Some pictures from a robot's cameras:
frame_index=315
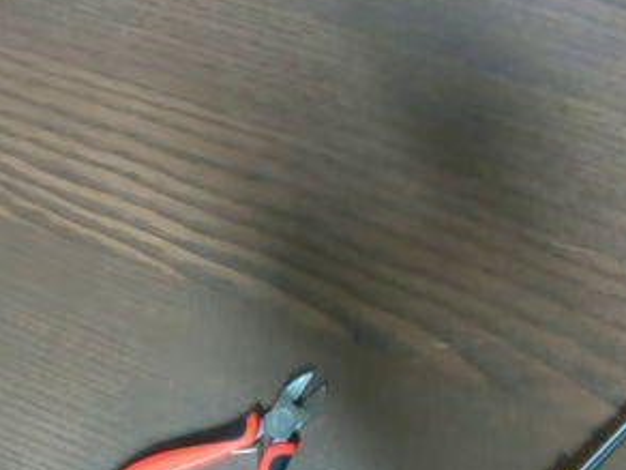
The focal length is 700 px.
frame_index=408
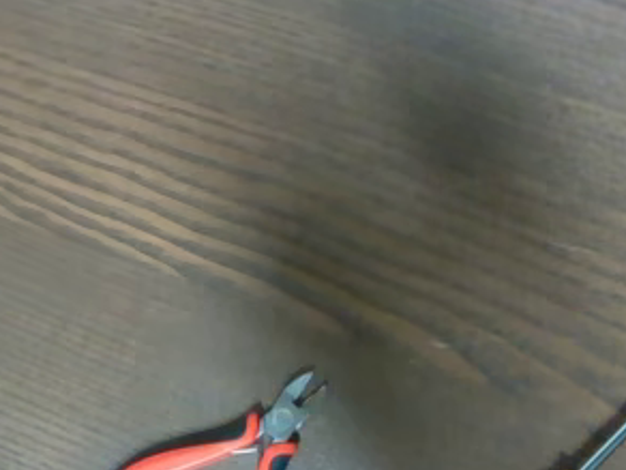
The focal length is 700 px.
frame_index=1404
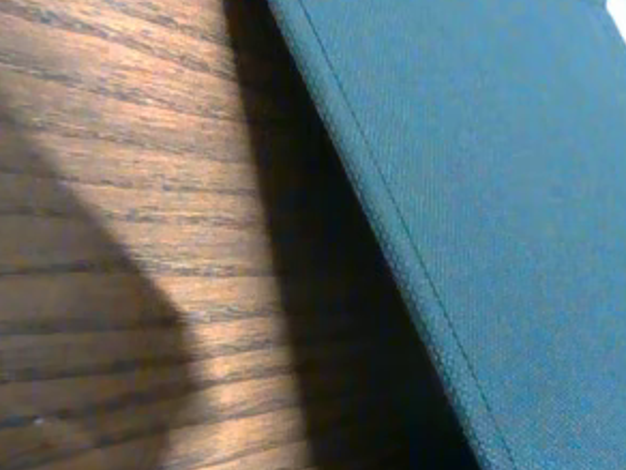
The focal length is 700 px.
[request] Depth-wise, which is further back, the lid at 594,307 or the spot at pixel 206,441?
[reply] The more distant is the lid at 594,307.
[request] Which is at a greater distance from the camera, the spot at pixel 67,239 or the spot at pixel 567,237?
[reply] the spot at pixel 567,237
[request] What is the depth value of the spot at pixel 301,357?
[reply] 134 millimeters or so.
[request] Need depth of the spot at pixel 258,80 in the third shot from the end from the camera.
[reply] Looks like 333 millimeters.
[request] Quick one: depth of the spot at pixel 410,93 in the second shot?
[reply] About 332 millimeters from the camera.
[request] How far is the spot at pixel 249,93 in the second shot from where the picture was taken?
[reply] It's about 331 millimeters away.
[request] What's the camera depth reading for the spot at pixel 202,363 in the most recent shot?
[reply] I'd say 113 millimeters.
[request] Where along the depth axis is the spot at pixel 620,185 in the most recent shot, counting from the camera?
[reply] The spot at pixel 620,185 in the most recent shot sits about 180 millimeters away.
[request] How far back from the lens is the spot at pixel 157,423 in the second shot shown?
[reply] Its depth is about 278 millimeters.
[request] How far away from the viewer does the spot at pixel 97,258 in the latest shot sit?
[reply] Estimated at 96 millimeters.
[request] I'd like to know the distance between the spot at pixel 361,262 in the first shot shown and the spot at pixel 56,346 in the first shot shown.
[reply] That's roughly 135 millimeters.
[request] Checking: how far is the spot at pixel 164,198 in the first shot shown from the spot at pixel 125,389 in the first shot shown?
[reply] 86 millimeters
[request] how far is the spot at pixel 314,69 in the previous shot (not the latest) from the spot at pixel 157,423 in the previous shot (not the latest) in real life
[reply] My estimate is 177 millimeters.
